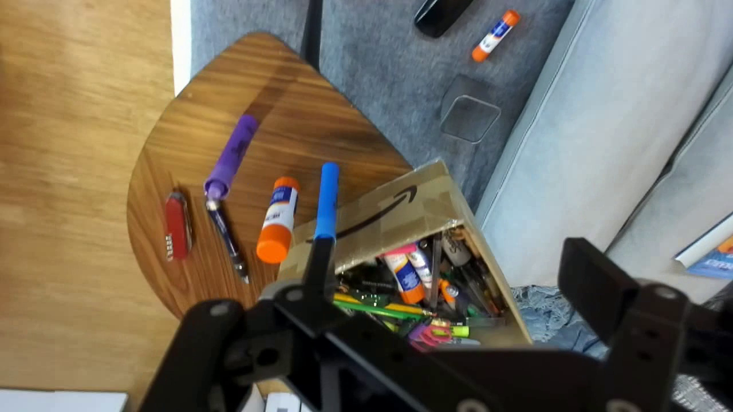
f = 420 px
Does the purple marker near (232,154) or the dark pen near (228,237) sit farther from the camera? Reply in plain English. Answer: Between the purple marker near (232,154) and the dark pen near (228,237), the one lying at greater depth is the dark pen.
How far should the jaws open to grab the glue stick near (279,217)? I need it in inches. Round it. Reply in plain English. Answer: The glue stick near (279,217) is roughly 1 in across.
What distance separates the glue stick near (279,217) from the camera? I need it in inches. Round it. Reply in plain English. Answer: Along the camera's viewing axis, the glue stick near (279,217) is 15 in out.
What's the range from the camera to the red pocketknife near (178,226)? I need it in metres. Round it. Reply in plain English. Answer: Measured from the camera, the red pocketknife near (178,226) is 0.45 m away.
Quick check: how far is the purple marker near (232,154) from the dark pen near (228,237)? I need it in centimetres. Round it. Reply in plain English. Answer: Going straight from the purple marker near (232,154) to the dark pen near (228,237) covers 16 cm.
